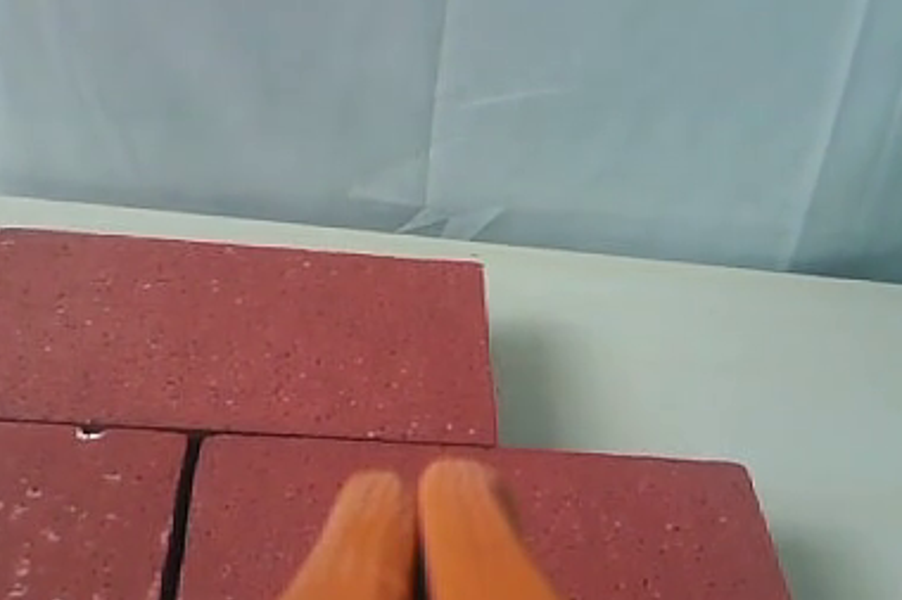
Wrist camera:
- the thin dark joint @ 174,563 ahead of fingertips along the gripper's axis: 27.5 cm.
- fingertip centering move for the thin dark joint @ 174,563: Left: 9.2 cm, down: 19.6 cm.
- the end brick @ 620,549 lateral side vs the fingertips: Right.
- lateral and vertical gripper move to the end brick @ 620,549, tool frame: Right: 8.1 cm, down: 20.4 cm.
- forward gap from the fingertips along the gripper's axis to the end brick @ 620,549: 29.3 cm.
